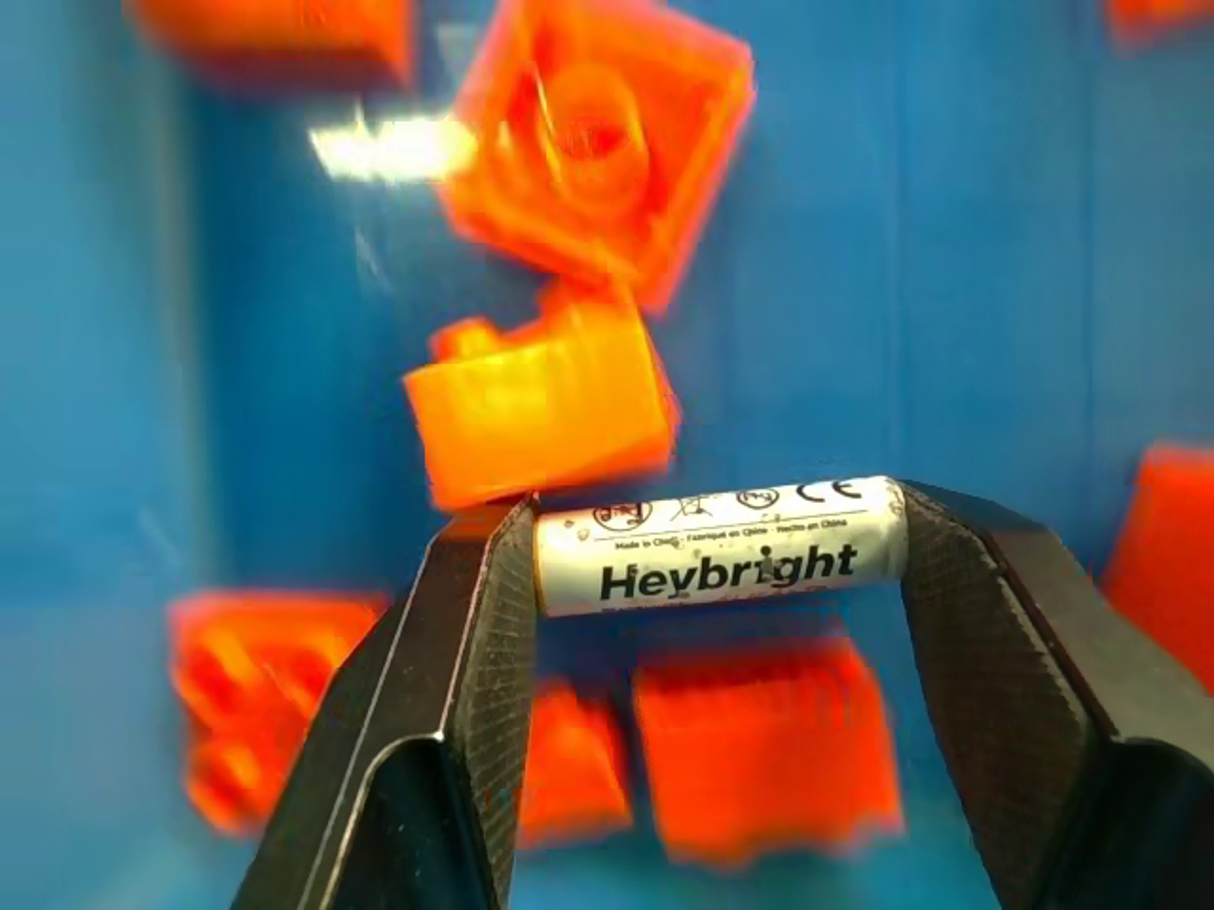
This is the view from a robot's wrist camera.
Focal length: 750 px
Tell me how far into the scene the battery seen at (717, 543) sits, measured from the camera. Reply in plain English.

Relative to the camera, the battery seen at (717, 543) sits at a depth of 9.5 centimeters.

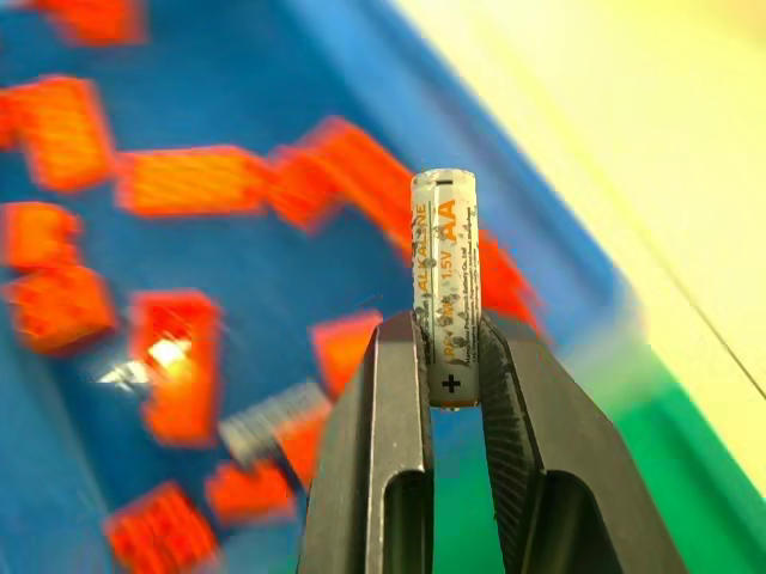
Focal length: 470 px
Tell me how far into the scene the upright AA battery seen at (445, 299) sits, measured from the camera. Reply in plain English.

Relative to the camera, the upright AA battery seen at (445, 299) sits at a depth of 9.6 centimeters.

